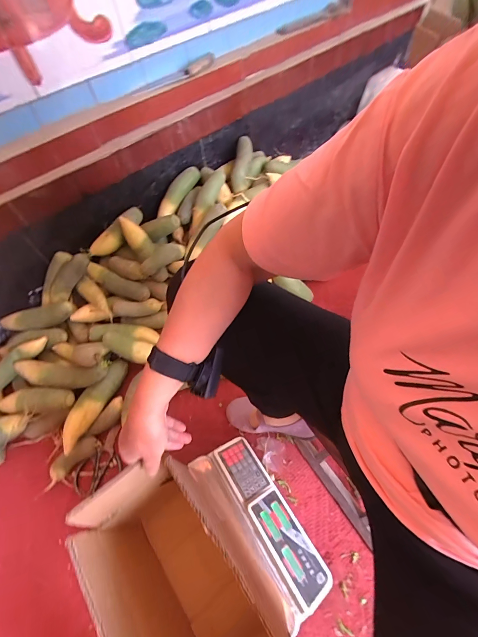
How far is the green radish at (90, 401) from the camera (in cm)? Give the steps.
Edge pixels: (126, 362), (62, 449)
Physical span ≈ 28.0 cm
Span in the image = sqrt((126 - 62)^2 + (449 - 362)^2) = 108 px
Focal length ≈ 290 px
Distance from the camera = focal length * physical span / span in the image = 290 * 28.0 / 108 = 75.2 cm
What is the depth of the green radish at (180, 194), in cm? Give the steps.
Edge pixels: (196, 167), (158, 217)
Physical span ≈ 20.5 cm
Span in the image = sqrt((196 - 158)^2 + (217 - 167)^2) = 63 px
Distance from the camera = focal length * physical span / span in the image = 290 * 20.5 / 63 = 94.4 cm
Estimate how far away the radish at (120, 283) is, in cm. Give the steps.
Edge pixels: (87, 269), (149, 297)
Physical span ≈ 20.8 cm
Span in the image = sqrt((149 - 87)^2 + (297 - 269)^2) = 68 px
Distance from the camera = focal length * physical span / span in the image = 290 * 20.8 / 68 = 88.7 cm
